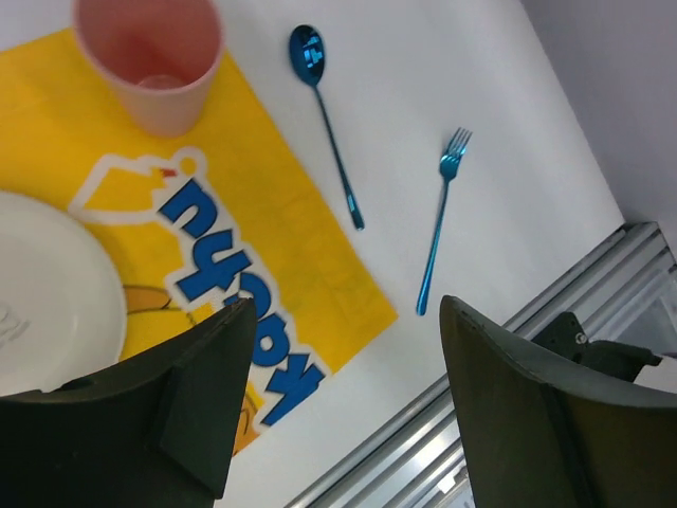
Operator: What advance is still needed to bring the fingertips level with the pink cup at (156, 50)?
Robot: 258mm
Operator: How much do the fingers need to go left or right to get in line with the spoon at (307, 48)?
Robot: left: 40mm
Operator: lateral offset of the pink cup at (156, 50) from the gripper fingers?
Robot: left: 156mm
Operator: How much lateral travel brings the tool tip in line with the white plate at (61, 298)?
Robot: left: 231mm
